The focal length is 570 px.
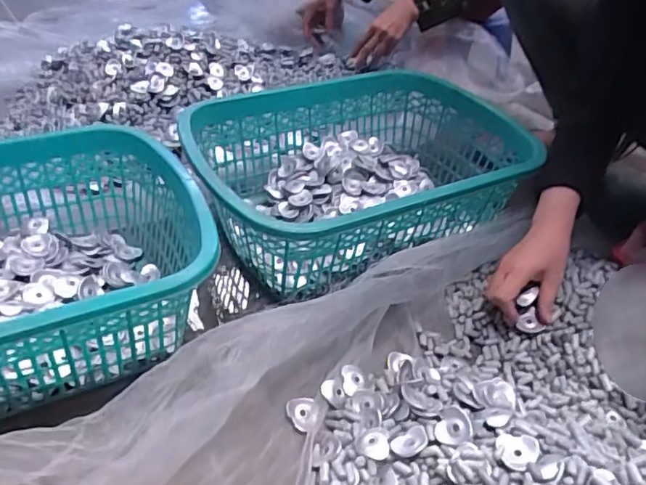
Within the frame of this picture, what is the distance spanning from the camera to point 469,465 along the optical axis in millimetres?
497

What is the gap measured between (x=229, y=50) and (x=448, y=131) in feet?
1.603

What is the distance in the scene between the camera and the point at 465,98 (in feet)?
2.763

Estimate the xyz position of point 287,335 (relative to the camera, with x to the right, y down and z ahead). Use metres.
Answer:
(-0.037, 0.096, 0.586)

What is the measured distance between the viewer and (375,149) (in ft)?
3.025

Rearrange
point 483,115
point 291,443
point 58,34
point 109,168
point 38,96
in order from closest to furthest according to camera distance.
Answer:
1. point 291,443
2. point 109,168
3. point 483,115
4. point 38,96
5. point 58,34

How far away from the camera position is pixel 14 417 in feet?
1.903

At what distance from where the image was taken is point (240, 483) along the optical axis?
1.721 feet

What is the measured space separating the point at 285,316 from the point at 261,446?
0.424 ft

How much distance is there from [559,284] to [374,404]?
0.892ft

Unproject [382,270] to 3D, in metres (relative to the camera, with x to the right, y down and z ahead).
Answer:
(0.069, 0.032, 0.657)

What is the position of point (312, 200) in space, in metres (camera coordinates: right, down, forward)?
(-0.016, -0.063, 0.835)

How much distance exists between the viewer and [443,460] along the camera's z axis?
0.522 m

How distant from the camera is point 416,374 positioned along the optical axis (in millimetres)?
628

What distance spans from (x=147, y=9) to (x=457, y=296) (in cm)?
127.7

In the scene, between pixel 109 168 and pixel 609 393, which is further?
pixel 109 168

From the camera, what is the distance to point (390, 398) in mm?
599

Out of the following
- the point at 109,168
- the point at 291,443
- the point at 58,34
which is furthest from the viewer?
the point at 58,34

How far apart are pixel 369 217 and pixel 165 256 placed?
28.1 cm

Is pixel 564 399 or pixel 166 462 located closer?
pixel 166 462

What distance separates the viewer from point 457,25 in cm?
121.7

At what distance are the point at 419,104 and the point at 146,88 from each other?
1.530ft

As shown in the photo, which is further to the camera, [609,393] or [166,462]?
[609,393]
